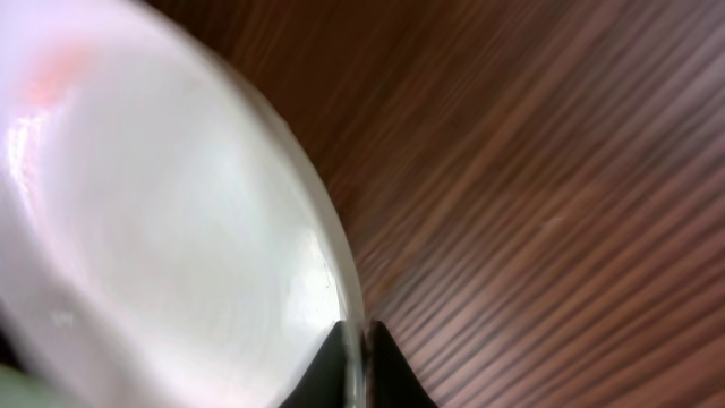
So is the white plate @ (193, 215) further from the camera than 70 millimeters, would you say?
yes
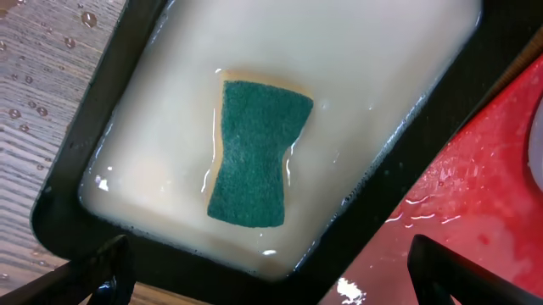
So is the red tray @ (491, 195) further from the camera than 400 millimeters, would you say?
no
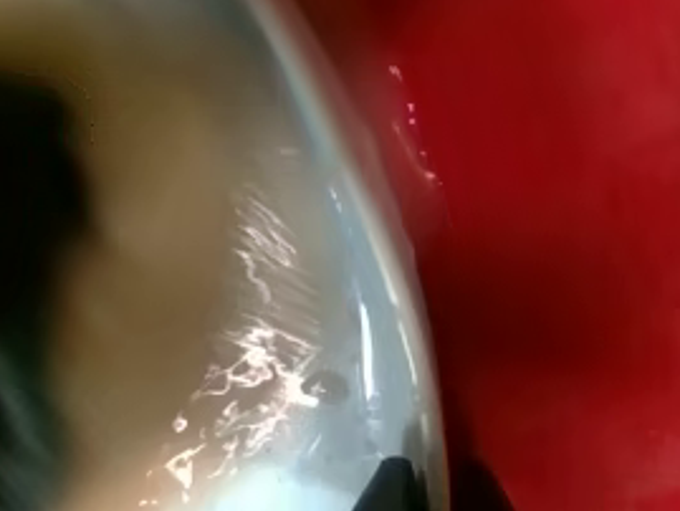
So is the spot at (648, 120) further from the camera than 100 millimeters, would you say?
no
